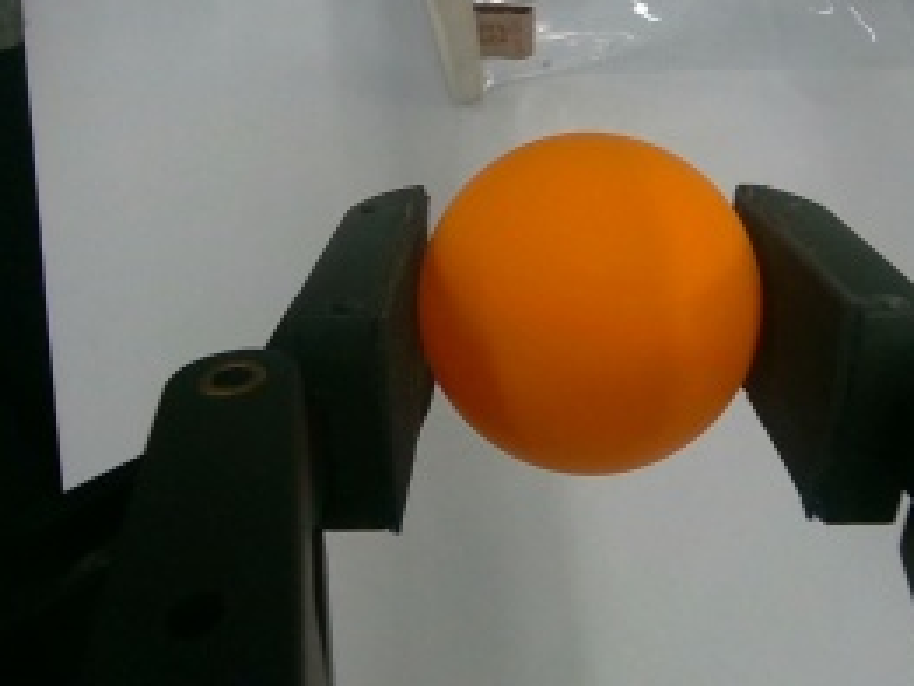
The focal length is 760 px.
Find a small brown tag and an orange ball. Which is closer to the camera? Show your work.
Small brown tag: pixel (506, 19), depth ≈ 22.1 cm
Orange ball: pixel (586, 274), depth ≈ 8.9 cm
Comparison: 8.9 < 22.1
Answer: orange ball
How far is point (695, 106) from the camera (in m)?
0.268
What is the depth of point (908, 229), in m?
0.258
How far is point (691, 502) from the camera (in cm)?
25.2
